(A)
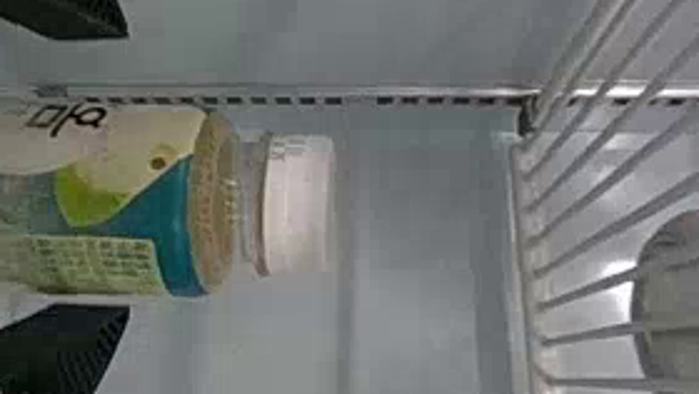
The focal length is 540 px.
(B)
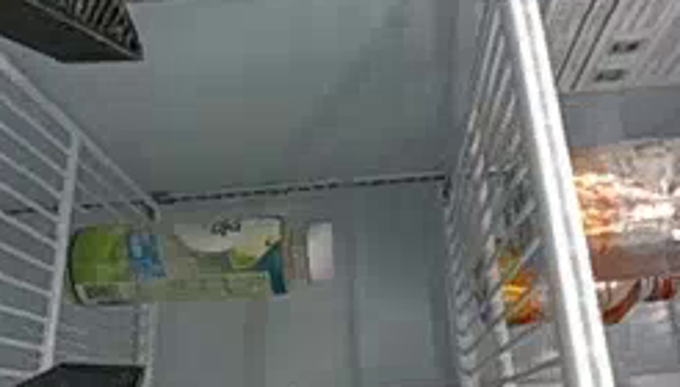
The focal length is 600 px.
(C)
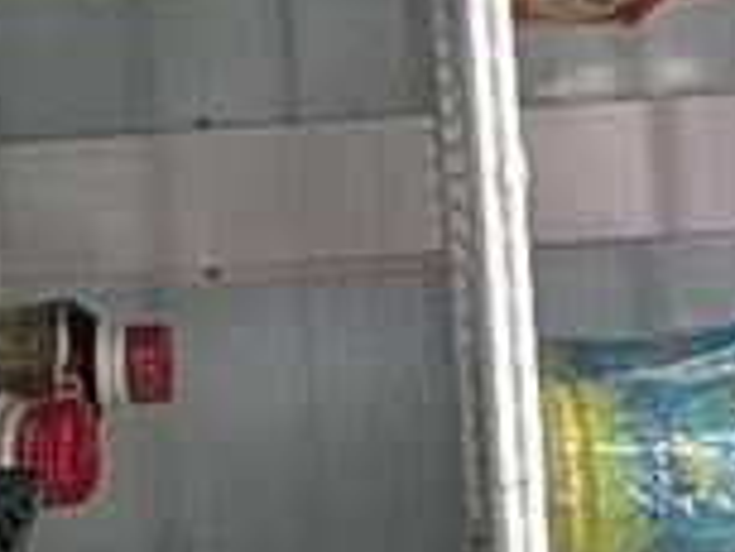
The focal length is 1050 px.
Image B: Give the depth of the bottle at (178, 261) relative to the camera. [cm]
39.2cm
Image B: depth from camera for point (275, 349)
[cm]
55.2cm
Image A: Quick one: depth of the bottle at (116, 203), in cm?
12.6cm
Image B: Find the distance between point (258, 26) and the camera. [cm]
34.6cm
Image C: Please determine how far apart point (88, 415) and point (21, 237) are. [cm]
29.3cm
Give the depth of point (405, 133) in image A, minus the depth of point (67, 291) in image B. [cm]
-8.2cm
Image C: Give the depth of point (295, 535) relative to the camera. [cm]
65.9cm
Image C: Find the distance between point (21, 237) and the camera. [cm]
64.4cm
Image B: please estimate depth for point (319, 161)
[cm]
52.1cm
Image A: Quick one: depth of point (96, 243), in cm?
12.8cm
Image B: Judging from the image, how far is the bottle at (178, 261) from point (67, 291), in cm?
8.2cm
